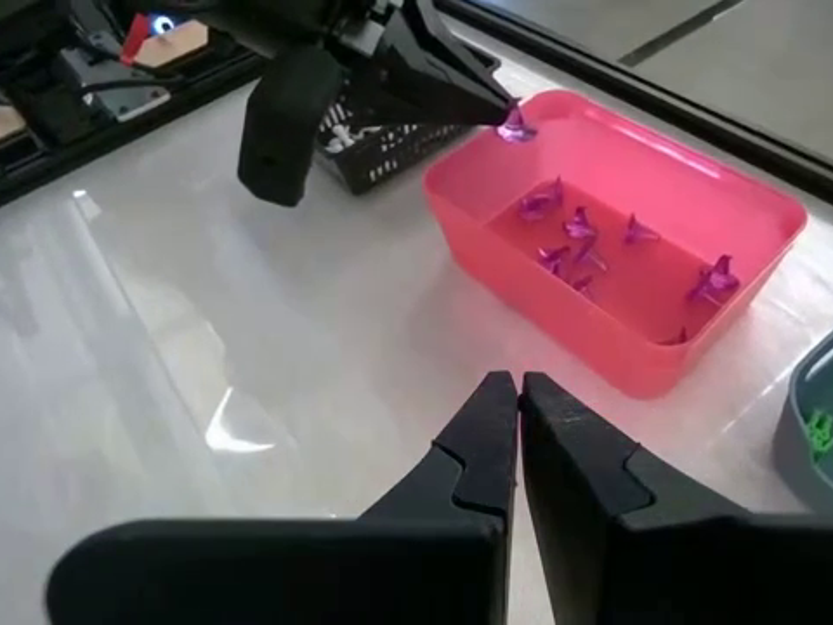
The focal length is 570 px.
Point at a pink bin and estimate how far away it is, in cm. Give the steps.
Location: (629, 172)
Edges: (527, 316), (665, 138)
Apparent size = √((665 − 527)² + (316 − 138)²) = 225 px
Actual size ≈ 13.5 cm
Distance = focal length × actual size ÷ apparent size = 570 × 13.5 ÷ 225 = 34.2 cm
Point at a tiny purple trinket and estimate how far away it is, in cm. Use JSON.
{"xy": [641, 233], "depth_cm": 36.7}
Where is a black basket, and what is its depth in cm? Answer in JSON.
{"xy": [391, 148], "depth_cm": 41.6}
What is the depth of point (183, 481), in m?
0.304
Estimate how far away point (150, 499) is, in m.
0.300
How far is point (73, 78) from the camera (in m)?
0.470
